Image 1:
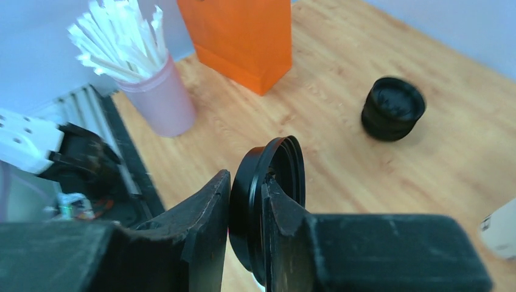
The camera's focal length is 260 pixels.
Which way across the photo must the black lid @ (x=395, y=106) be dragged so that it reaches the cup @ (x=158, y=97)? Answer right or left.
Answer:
Left.
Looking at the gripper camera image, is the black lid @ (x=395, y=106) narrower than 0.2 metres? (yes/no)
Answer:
Yes.
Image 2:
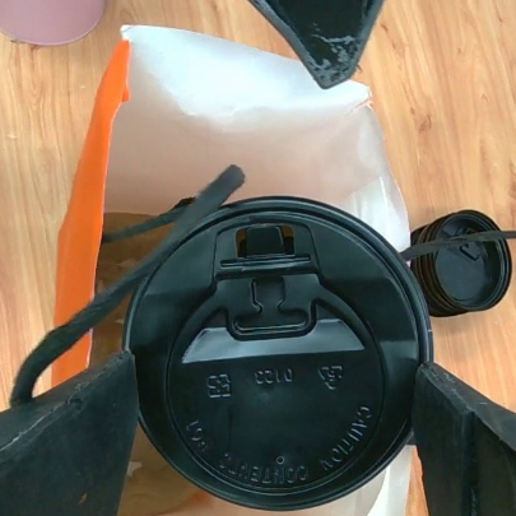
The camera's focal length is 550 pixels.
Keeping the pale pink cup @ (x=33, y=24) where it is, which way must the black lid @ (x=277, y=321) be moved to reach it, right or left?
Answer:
Left.
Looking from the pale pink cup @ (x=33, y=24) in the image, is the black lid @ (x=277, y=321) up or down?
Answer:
Down.
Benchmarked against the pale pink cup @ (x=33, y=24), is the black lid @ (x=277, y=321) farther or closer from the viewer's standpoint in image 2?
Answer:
Closer.
